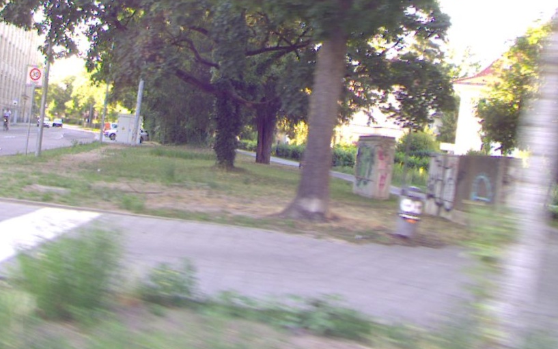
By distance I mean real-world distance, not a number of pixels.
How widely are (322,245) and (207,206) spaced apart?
336cm

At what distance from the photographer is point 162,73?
16656 millimetres

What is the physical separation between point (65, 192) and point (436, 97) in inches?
434

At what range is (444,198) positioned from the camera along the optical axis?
50.5 feet

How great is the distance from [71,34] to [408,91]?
1209cm

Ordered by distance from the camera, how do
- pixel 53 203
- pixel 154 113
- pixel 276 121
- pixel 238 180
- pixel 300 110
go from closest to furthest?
1. pixel 53 203
2. pixel 300 110
3. pixel 238 180
4. pixel 276 121
5. pixel 154 113

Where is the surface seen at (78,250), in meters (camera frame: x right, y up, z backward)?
(-2.24, -0.81, -7.35)

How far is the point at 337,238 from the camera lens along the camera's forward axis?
1035 centimetres

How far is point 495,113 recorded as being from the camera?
21.5m

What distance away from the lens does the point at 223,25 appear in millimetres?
16278

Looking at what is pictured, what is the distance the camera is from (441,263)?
937 cm

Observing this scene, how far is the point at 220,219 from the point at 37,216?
2814 millimetres

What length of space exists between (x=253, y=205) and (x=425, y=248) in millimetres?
3844

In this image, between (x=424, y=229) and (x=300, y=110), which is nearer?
(x=424, y=229)

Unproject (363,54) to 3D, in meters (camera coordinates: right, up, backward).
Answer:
(2.06, 2.87, -16.98)

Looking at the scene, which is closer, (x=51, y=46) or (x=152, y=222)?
(x=152, y=222)

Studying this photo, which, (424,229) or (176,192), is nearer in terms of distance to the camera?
(424,229)

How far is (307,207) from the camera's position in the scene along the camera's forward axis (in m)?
11.3

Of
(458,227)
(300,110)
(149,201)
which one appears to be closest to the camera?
(149,201)

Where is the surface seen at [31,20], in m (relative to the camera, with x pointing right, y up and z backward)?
(-8.36, 4.99, -21.92)

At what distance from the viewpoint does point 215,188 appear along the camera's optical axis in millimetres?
15360

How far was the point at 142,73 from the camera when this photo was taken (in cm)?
1710

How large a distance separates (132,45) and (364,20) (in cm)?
888
